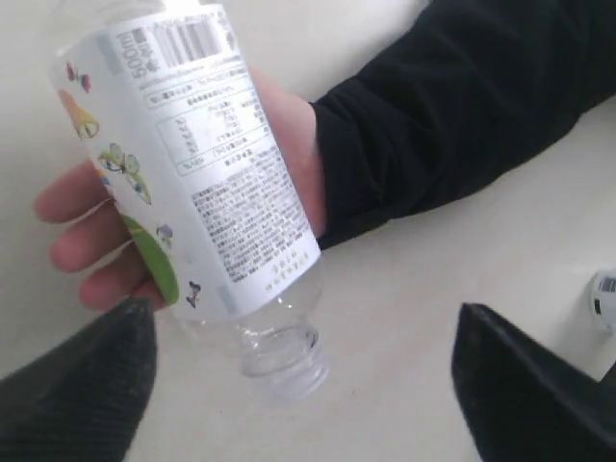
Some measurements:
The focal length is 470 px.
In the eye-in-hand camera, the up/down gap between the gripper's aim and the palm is 2.3 centimetres up.
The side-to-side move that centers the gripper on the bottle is 3.7 centimetres left.
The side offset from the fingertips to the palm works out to 0.9 centimetres left.
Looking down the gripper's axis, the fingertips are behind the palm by 11.3 centimetres.
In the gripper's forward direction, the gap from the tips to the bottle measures 4.4 centimetres.
